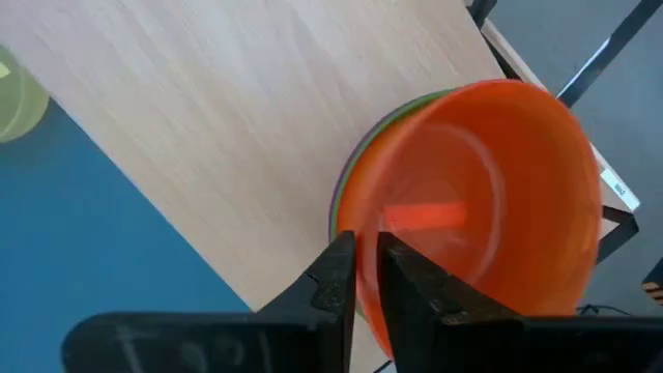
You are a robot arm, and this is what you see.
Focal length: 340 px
Taken left-right from the claw, the orange bowl at [487, 197] is located 69 millimeters right.
For the fingertips to be even with the orange bowl at [487, 197], the arm must advance 64 millimeters.
